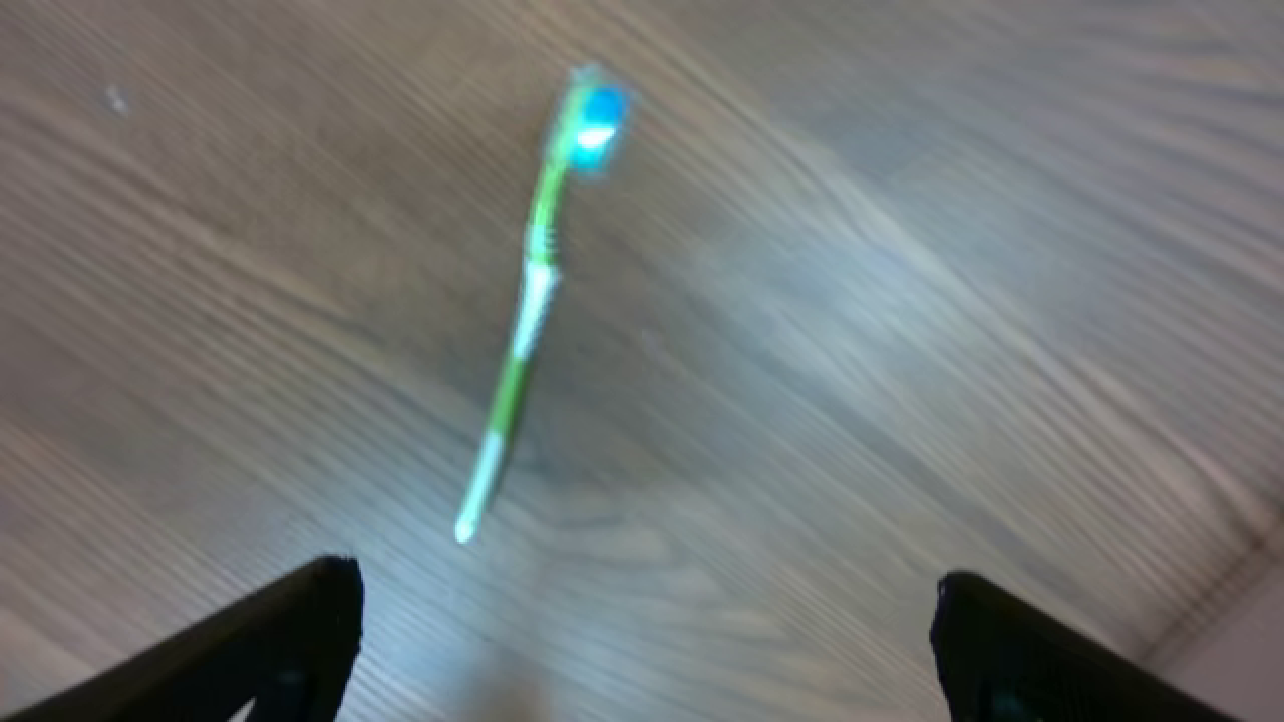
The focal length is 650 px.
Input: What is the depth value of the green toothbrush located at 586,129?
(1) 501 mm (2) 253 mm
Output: 2
